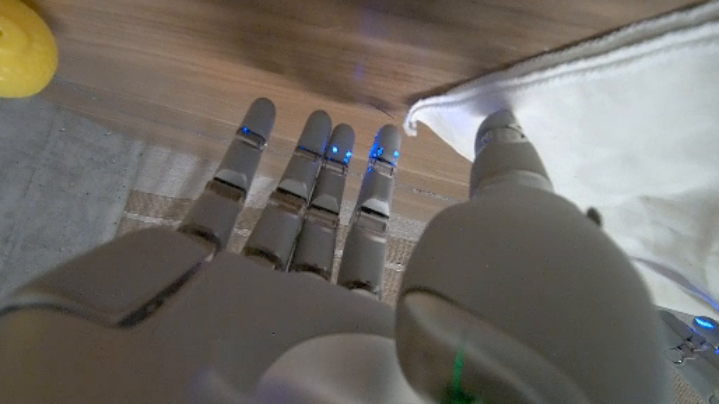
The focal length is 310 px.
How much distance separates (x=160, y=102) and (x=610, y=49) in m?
0.370

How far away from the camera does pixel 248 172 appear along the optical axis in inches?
4.66

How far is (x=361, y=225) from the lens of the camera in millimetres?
122

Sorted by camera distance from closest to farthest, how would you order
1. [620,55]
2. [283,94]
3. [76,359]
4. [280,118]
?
1. [76,359]
2. [620,55]
3. [283,94]
4. [280,118]

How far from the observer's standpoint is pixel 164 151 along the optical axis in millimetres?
695

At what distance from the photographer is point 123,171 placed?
0.693m

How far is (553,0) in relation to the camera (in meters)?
0.090

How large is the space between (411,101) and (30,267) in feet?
2.501

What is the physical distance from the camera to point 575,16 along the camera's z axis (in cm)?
9.4

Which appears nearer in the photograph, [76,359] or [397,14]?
[76,359]

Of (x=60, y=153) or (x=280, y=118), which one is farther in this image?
(x=60, y=153)

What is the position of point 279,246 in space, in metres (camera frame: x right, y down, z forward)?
(-0.028, 0.014, 0.106)

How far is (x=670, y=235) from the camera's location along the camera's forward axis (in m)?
0.213

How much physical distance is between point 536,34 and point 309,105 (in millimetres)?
147

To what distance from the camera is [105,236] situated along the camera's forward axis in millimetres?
682

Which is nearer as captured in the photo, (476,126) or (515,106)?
(515,106)

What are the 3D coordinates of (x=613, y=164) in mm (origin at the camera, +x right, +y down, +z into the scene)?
(133, -18, 168)

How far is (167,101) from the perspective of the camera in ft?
1.016

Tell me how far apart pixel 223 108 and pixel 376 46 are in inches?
7.81

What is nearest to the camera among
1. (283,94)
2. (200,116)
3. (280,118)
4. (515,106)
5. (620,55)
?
(620,55)

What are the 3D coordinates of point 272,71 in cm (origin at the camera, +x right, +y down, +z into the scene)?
(-5.2, -7.1, 18.1)

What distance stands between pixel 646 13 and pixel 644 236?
20.5 cm

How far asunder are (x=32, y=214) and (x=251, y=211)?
0.373 m
